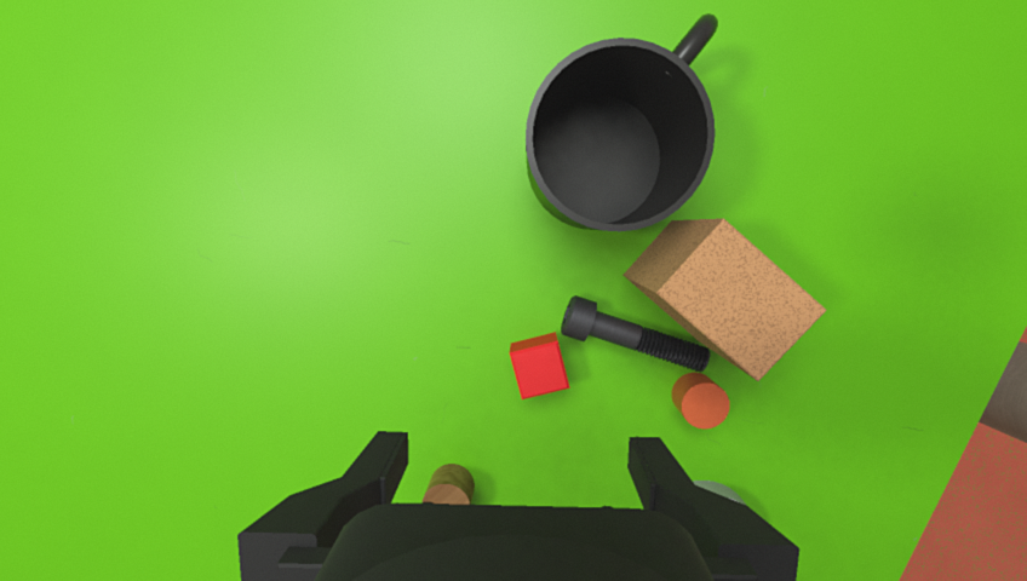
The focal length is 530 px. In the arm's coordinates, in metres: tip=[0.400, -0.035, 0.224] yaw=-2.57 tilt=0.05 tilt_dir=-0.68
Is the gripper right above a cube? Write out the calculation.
Cube: pixel (538, 366)
Where the gripper would land: (523, 337)
Offset right in the picture ≈ 0.009 m
Offset up in the picture ≈ -0.010 m
Picture right, in the arm's axes = (cos(yaw), sin(yaw)) = (cos(-2.57), sin(-2.57)) = (-0.841, -0.541)
Picture up, in the arm's axes = (-sin(yaw), cos(yaw)) = (0.541, -0.841)
Move = offset right × picture right + offset up × picture up = 0.009 × (-0.841, -0.541) + (-0.010) × (0.541, -0.841) = (-0.013, 0.004) m
New position = tip + move = (0.400, -0.035) + (-0.013, 0.004) = (0.387, -0.031) m
Length of the move = √((-0.013)² + 0.004²) = 0.014 m
Lined up (within 0.02 m)? 0.014 < 0.02, so yes
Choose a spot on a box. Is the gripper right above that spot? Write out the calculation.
Box: pixel (724, 293)
Where the gripper would land: (523, 337)
Offset right in the picture ≈ 0.089 m
Offset up in the picture ≈ 0.040 m
Picture right, in the arm's axes = (cos(yaw), sin(yaw)) = (cos(-2.57), sin(-2.57)) = (-0.841, -0.541)
Picture up, in the arm's axes = (-sin(yaw), cos(yaw)) = (0.541, -0.841)
Move = offset right × picture right + offset up × picture up = 0.089 × (-0.841, -0.541) + 0.040 × (0.541, -0.841) = (-0.053, -0.082) m
New position = tip + move = (0.400, -0.035) + (-0.053, -0.082) = (0.347, -0.117) m
Length of the move = √((-0.053)² + (-0.082)²) = 0.098 m
Lined up (within 0.02 m)? 0.098 ≥ 0.02, so no
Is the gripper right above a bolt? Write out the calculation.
Bolt: pixel (630, 335)
Where the gripper would land: (523, 337)
Offset right in the picture ≈ 0.062 m
Offset up in the picture ≈ 0.005 m
Picture right, in the arm's axes = (cos(yaw), sin(yaw)) = (cos(-2.57), sin(-2.57)) = (-0.841, -0.541)
Picture up, in the arm's axes = (-sin(yaw), cos(yaw)) = (0.541, -0.841)
Move = offset right × picture right + offset up × picture up = 0.062 × (-0.841, -0.541) + 0.005 × (0.541, -0.841) = (-0.049, -0.038) m
New position = tip + move = (0.400, -0.035) + (-0.049, -0.038) = (0.351, -0.073) m
Length of the move = √((-0.049)² + (-0.038)²) = 0.062 m
Lined up (within 0.02 m)? 0.062 ≥ 0.02, so no
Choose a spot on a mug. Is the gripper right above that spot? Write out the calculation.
Mug: pixel (621, 132)
Where the gripper would land: (523, 337)
Offset right in the picture ≈ 0.055 m
Offset up in the picture ≈ 0.123 m
Picture right, in the arm's axes = (cos(yaw), sin(yaw)) = (cos(-2.57), sin(-2.57)) = (-0.841, -0.541)
Picture up, in the arm's axes = (-sin(yaw), cos(yaw)) = (0.541, -0.841)
Move = offset right × picture right + offset up × picture up = 0.055 × (-0.841, -0.541) + 0.123 × (0.541, -0.841) = (0.020, -0.133) m
New position = tip + move = (0.400, -0.035) + (0.020, -0.133) = (0.420, -0.168) m
Length of the move = √(0.020² + (-0.133)²) = 0.134 m
Lined up (within 0.02 m)? 0.134 ≥ 0.02, so no
